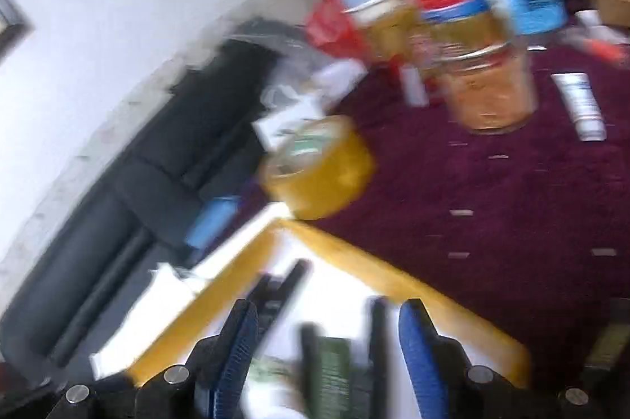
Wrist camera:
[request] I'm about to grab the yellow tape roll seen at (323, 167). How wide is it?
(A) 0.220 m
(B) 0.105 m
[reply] B
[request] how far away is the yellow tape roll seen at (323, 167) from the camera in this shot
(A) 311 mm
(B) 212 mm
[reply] A
